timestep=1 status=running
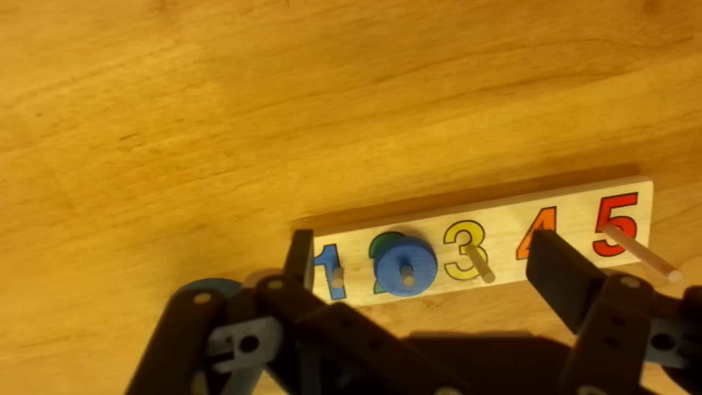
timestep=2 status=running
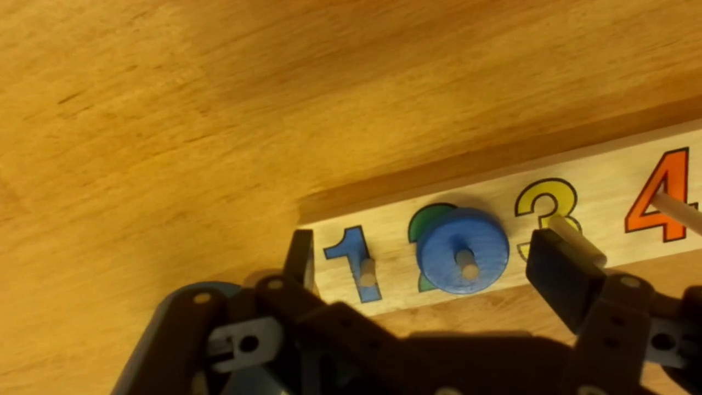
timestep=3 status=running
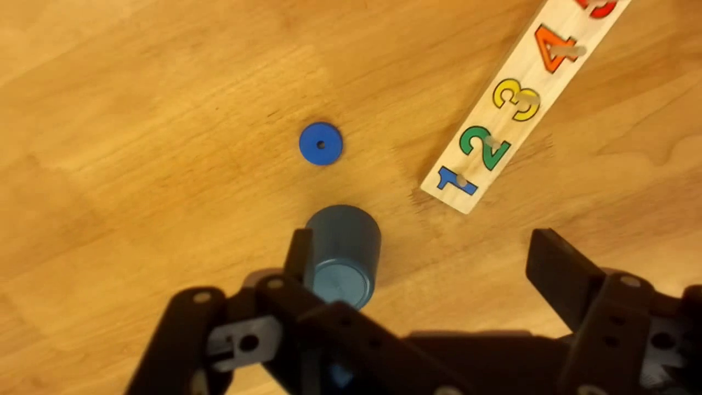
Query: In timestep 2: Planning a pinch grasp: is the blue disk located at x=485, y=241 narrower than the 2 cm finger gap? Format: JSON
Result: {"value": false}
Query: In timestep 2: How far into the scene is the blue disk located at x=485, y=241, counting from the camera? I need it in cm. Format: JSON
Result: {"value_cm": 16.4}
